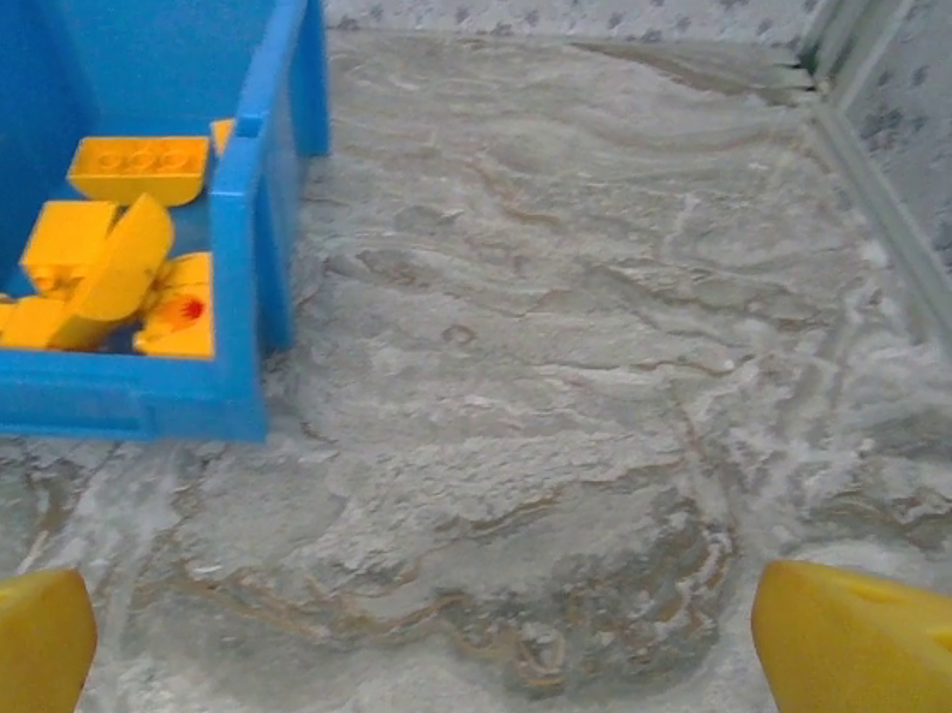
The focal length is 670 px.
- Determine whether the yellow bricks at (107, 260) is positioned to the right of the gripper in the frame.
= no
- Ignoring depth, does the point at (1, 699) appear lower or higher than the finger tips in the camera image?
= lower
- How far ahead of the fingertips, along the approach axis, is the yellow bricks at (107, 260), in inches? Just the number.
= 6.7
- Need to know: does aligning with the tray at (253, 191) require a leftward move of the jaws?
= yes
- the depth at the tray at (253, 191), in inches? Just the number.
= 8.0
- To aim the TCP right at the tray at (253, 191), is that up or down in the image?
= up
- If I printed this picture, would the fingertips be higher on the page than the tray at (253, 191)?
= no
